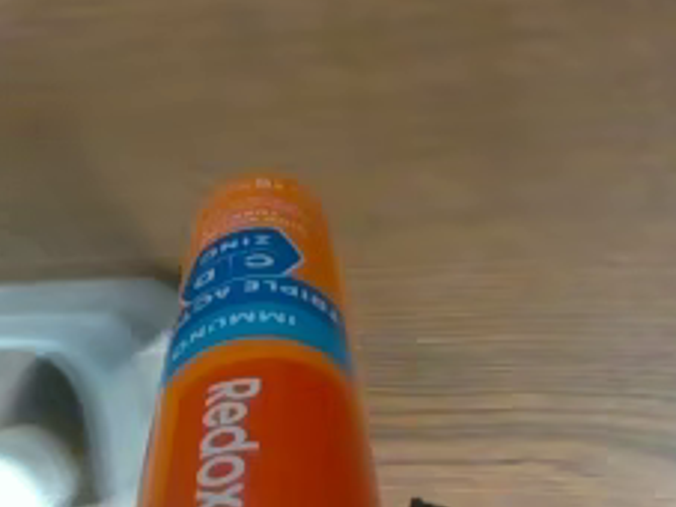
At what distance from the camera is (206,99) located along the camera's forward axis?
1.101 feet

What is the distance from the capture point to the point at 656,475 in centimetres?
33.7

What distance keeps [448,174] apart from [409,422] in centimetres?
8.9

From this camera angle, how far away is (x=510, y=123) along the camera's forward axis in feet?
1.049

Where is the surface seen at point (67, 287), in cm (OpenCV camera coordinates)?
(-10.4, 1.3, 36.1)

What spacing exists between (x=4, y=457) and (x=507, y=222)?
0.175m

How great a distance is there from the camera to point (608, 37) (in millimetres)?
309

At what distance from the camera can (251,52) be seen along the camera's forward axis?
0.329m

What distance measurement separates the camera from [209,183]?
1.120ft

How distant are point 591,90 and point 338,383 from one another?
8.97 inches

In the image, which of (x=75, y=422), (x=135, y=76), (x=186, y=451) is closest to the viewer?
(x=186, y=451)

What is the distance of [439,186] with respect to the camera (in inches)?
12.93

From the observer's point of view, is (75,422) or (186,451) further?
(75,422)

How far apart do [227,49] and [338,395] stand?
0.242m

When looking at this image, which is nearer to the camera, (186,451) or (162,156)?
(186,451)

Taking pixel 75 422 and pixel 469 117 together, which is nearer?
pixel 75 422

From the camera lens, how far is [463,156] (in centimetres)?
32.5

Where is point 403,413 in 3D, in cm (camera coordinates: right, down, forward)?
(2.2, 5.6, 34.8)

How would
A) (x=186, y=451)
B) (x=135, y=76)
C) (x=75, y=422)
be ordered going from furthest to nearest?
(x=135, y=76)
(x=75, y=422)
(x=186, y=451)

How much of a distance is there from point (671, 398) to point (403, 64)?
5.47 inches

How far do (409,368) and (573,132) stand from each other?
9.6 cm

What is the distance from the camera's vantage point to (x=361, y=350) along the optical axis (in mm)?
345

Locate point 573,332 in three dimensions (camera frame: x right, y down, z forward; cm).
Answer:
(7.6, 2.6, 33.1)
